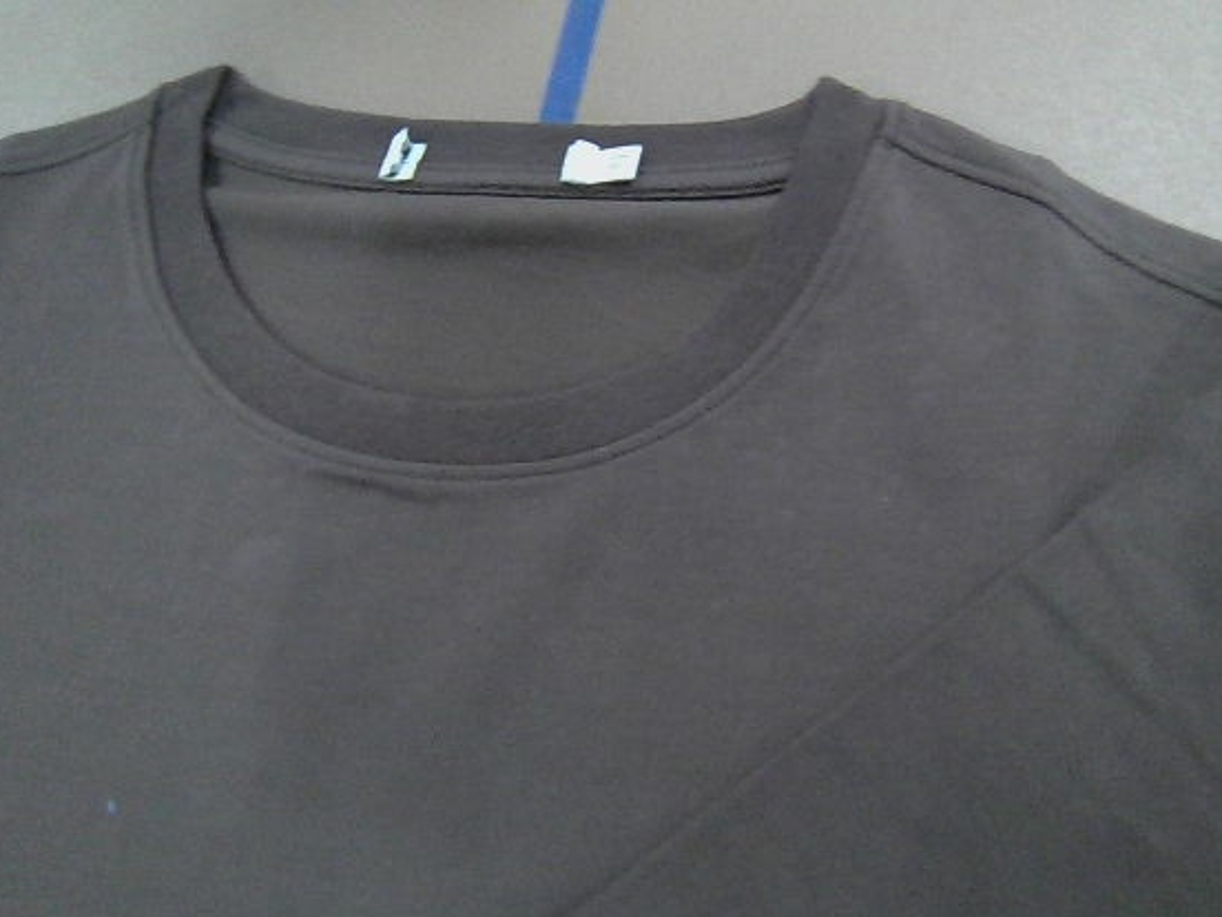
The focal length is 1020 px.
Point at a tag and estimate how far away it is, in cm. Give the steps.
Location: (587, 165)
Endpoints: (565, 161), (638, 161)
Size in the image = 638 − 565 = 73 px
Physical size ≈ 1.9 cm
Depth = focal length × physical size ÷ size in the image = 1020 × 1.9 ÷ 73 = 26.5 cm
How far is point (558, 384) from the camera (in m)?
0.24
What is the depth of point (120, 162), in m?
0.28
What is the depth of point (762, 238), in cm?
24.7
